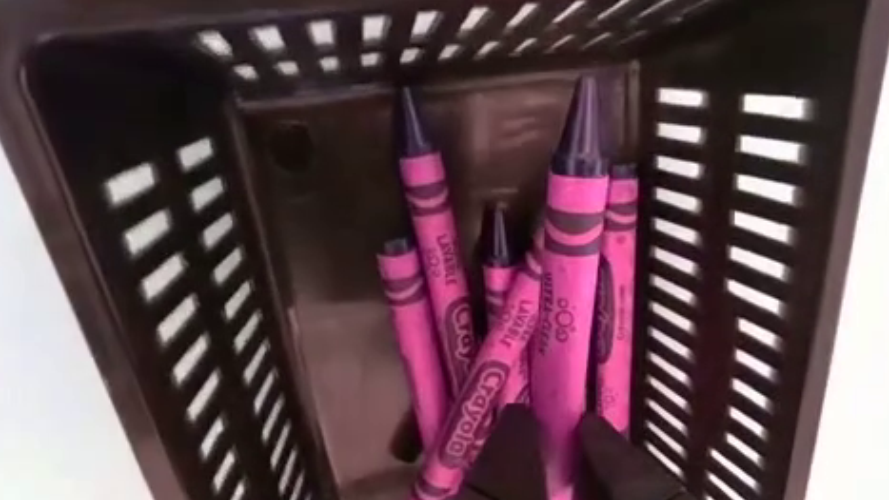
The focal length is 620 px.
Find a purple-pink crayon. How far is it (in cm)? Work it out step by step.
Pixel: (421, 166)
Endpoints: (405, 89), (465, 378)
Size in the image = sqrt((465 - 405)**2 + (378 - 89)**2) = 295 px
Physical size ~ 6.0 cm
Depth = focal length * physical size / size in the image = 620 * 6.0 / 295 = 12.6 cm
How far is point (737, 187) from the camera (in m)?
0.116
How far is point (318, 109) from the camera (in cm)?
12.4
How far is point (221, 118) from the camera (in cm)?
11.8
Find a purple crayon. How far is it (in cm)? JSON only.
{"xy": [577, 185], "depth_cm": 8.8}
